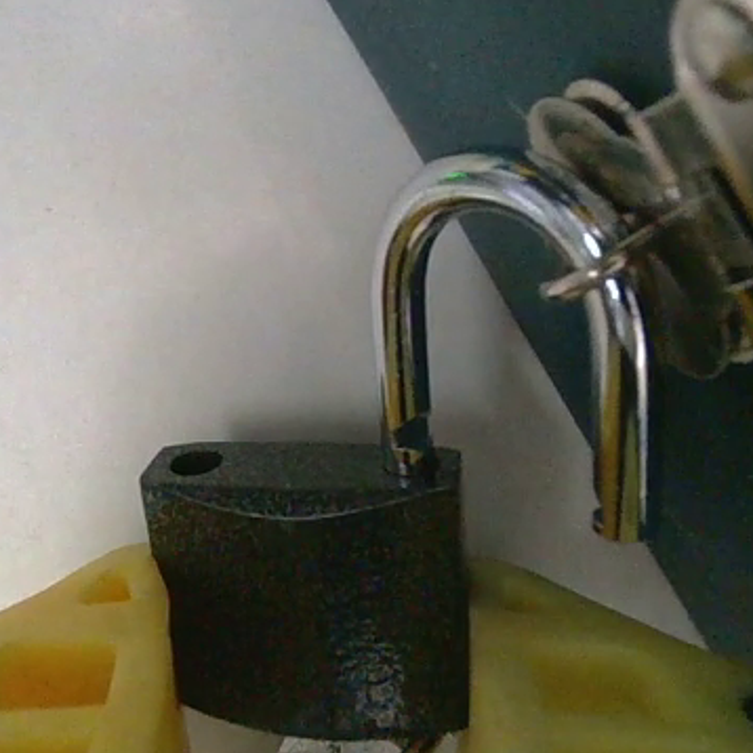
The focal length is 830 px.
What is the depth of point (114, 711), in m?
0.061
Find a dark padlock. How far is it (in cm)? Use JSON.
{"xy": [310, 564], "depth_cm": 7.6}
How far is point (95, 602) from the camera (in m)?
0.080
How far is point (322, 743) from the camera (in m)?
0.088
